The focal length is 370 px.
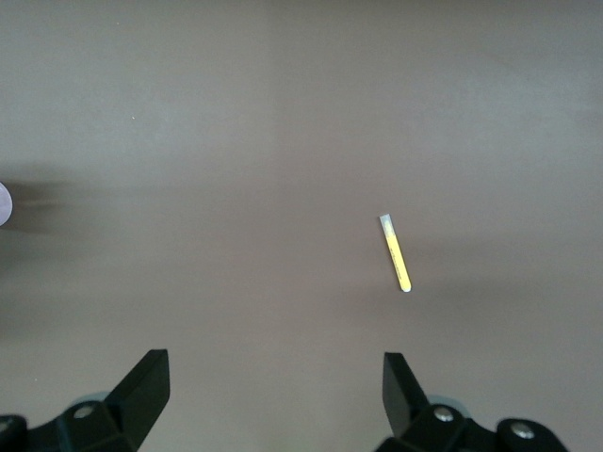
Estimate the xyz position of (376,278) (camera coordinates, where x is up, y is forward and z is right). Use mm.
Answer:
(-84, 603, 120)

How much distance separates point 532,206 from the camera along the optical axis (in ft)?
1.94

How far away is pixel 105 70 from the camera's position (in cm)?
53.9

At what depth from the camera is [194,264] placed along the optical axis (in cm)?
59.0

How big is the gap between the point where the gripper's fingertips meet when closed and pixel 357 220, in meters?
0.44

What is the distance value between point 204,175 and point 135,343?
1.007 ft

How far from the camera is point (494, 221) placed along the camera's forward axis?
0.59 metres

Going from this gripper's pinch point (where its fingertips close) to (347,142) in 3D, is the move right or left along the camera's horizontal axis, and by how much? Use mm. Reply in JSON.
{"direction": "right", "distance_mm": 78}

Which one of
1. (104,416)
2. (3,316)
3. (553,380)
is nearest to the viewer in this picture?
(104,416)

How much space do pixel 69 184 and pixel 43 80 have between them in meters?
0.15

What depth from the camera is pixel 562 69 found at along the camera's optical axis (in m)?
0.56

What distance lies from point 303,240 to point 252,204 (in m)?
0.10

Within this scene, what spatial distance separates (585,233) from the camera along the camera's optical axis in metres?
0.60

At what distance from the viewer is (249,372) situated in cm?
62.3

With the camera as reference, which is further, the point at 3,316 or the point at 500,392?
the point at 500,392

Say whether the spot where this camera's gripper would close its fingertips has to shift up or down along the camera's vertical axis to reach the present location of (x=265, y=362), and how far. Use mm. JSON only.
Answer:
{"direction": "down", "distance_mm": 170}

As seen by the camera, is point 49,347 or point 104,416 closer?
point 104,416

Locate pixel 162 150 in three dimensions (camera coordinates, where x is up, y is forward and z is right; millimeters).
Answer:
(119, 560, -218)

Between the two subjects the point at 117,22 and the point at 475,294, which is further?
the point at 475,294

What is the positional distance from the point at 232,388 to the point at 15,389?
36.7 cm

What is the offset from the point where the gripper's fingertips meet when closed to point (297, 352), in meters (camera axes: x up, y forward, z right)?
(-0.154, 0.456, -0.001)

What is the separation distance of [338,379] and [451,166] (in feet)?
1.32

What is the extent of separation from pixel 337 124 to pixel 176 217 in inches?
11.47

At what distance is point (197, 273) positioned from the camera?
1.946ft

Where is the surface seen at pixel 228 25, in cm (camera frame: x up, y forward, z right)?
(29.8, 53.5, -11.1)

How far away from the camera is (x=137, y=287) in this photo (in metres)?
0.59

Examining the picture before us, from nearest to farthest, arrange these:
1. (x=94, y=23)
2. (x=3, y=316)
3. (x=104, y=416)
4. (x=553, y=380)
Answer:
(x=104, y=416) < (x=94, y=23) < (x=3, y=316) < (x=553, y=380)
